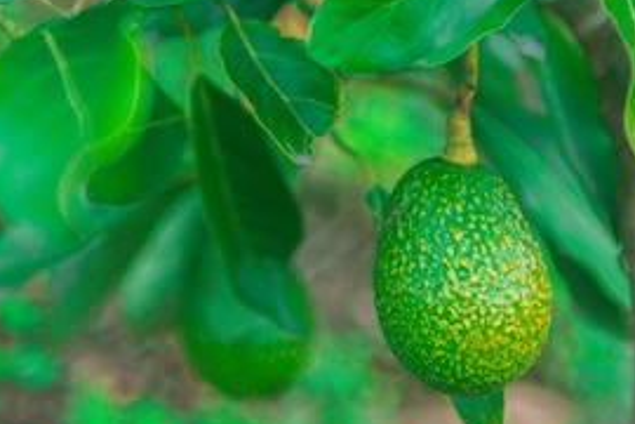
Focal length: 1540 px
What would you say the width of the unripe avocado near (459, 279) is?
A. 37 millimeters
B. 308 millimeters
C. 151 millimeters
D. 74 millimeters

D

Report the point-to-point distance between the avocado stem near (462, 111) and the unripe avocado near (459, 279).
A. 92 millimeters
B. 261 millimeters
C. 439 millimeters
D. 155 millimeters

A

Tell me the distance between the camera and the avocado stem near (462, 111).
A. 716 millimeters
B. 370 millimeters
C. 191 millimeters

A

